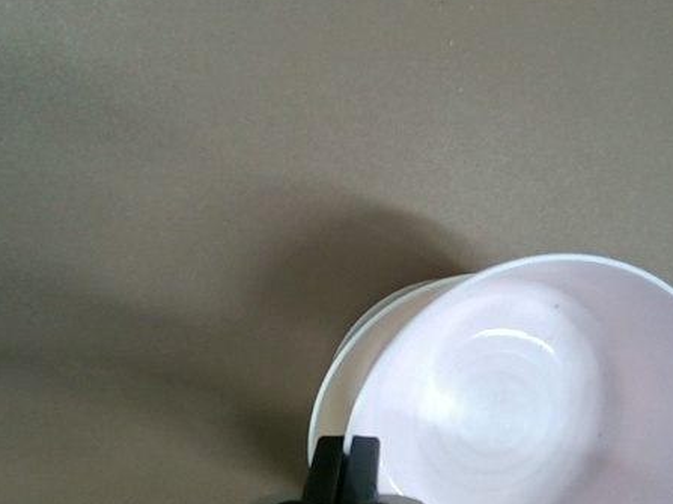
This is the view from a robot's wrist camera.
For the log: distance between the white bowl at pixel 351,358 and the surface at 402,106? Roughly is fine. 4 in.
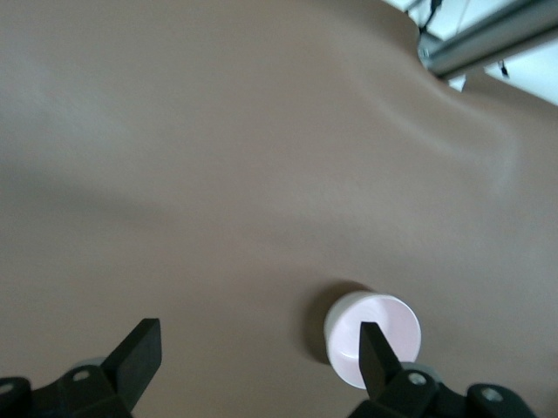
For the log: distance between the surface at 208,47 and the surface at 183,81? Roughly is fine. 2 in.
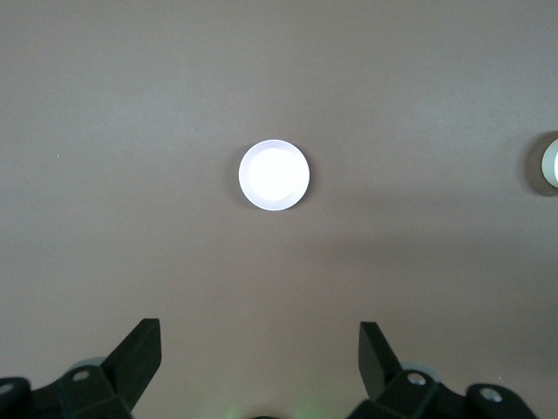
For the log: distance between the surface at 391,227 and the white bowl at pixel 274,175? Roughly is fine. 9 in.
